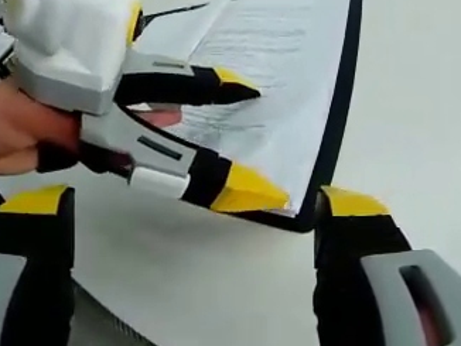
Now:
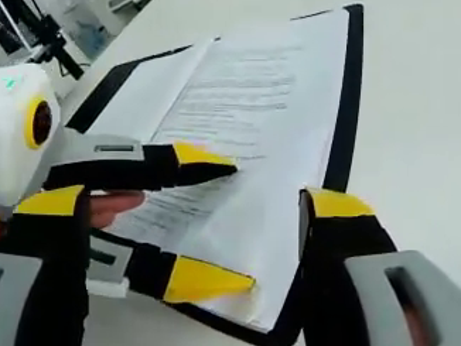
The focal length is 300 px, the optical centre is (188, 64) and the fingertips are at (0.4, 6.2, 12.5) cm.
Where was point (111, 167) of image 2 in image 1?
[167, 80]
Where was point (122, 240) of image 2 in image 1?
[185, 142]
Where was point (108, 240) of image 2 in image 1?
[172, 140]
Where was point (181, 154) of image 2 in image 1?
[221, 75]
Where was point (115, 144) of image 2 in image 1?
[168, 62]
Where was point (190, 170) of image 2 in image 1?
[227, 89]
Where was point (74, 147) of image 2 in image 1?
[136, 61]
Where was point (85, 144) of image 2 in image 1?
[145, 60]
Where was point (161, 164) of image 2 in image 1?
[204, 83]
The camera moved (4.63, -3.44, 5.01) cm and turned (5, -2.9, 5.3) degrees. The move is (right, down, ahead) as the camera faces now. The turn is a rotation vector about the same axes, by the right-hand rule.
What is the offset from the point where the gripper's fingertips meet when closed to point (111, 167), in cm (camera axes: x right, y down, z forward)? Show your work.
In image 1: (167, 80)
Lens distortion: small
Without the rotation = (167, 80) rotated by (-5, 2.9, -5.3) degrees = (185, 108)
Shift in x = 185 - 111 = 74 px
Pixels from centre = 185 - 188 = -3 px
Depth = (focal length · move right - pixels from centre · move ahead) / shift = (300 · 4.63 - (-3) · 5.01) / 74 = (1389 - (-15.03)) / 74 = 1404.03 / 74 = 19.0 cm
Right of the camera ≈ -5.2 cm
Down from the camera ≈ 6.9 cm
Offset = (right, down, depth) - fingertips = (-5.2, 6.9, 19.0) - (0.4, 6.2, 12.5) = (-5.6, 0.7, 6.5) cm
If I closed now, would that point be between the fingertips? no
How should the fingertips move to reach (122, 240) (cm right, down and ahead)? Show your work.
In image 1: (185, 142)
Lens distortion: too large to triangulate
Depth by eye ≈ 13.8 cm
Right of the camera ≈ -3.6 cm
Down from the camera ≈ 9.5 cm
Offset = (right, down, depth) - fingertips = (-3.6, 9.5, 13.8) - (0.4, 6.2, 12.5) = (-4.0, 3.3, 1.3) cm
If I closed now, would that point be between the fingertips? no
